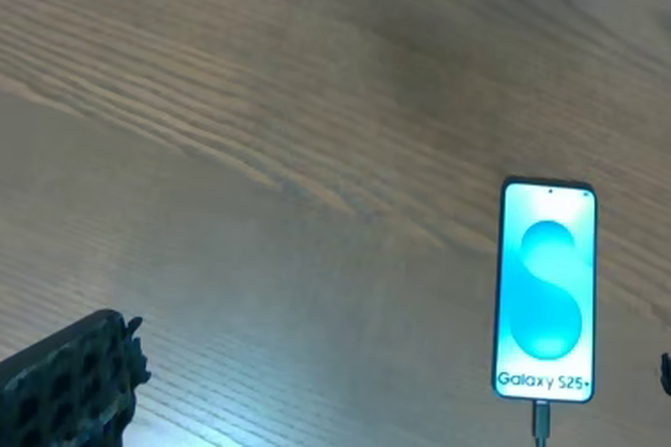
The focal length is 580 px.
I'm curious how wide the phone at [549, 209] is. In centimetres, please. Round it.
7
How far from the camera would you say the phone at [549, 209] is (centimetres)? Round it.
45
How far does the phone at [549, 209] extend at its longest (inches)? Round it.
6
